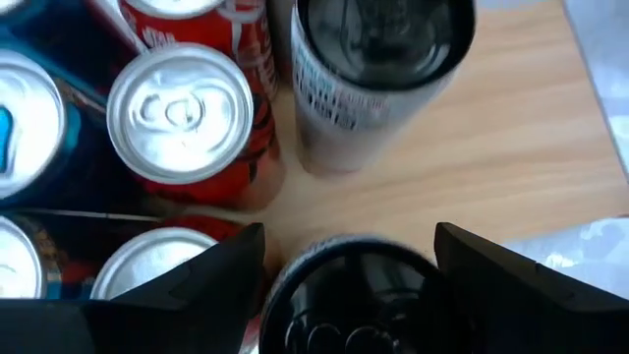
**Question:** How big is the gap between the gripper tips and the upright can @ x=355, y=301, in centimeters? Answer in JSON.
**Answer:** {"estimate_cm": 3.2}

